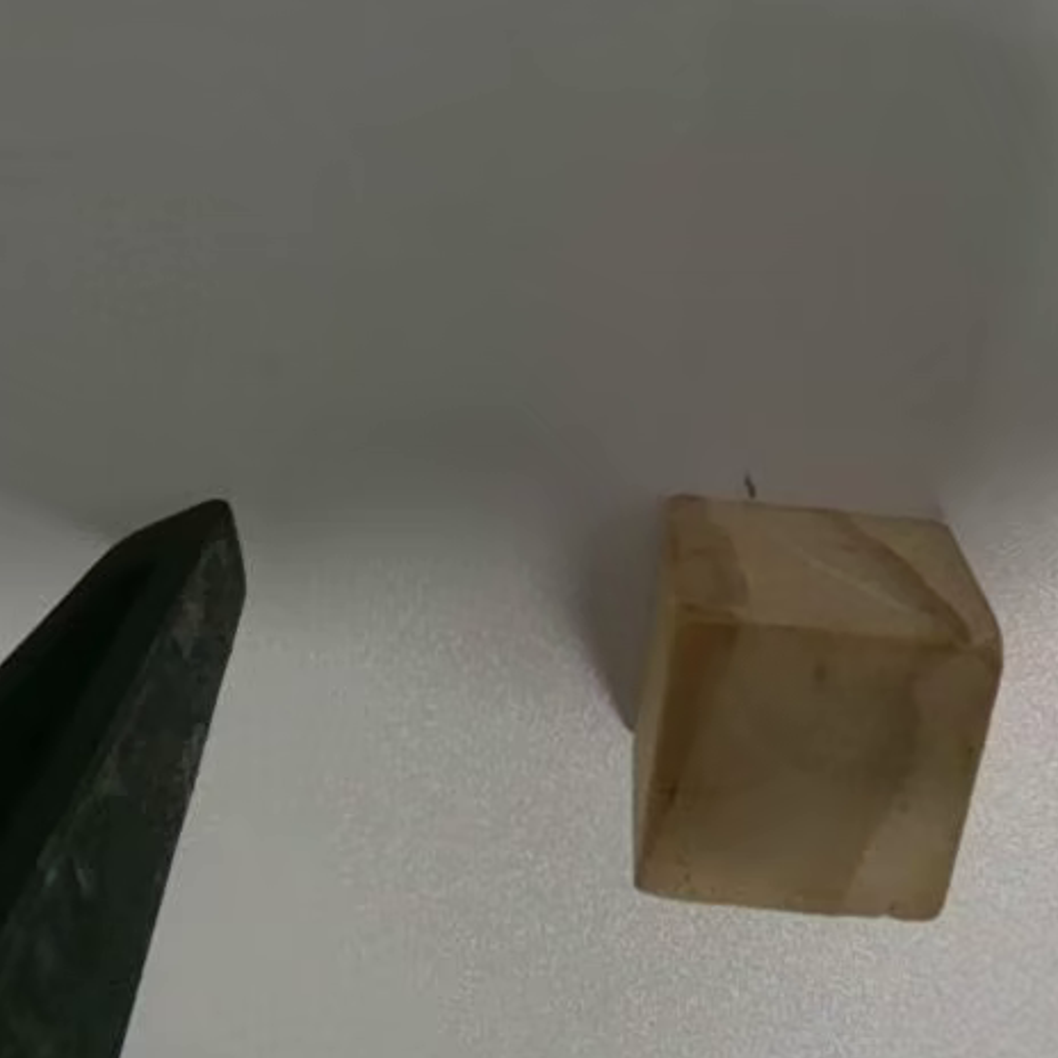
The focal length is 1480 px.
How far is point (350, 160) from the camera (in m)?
0.118
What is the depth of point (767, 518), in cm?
12.6
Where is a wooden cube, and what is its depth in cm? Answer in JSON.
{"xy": [824, 660], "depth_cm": 10.8}
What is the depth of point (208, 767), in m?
0.140
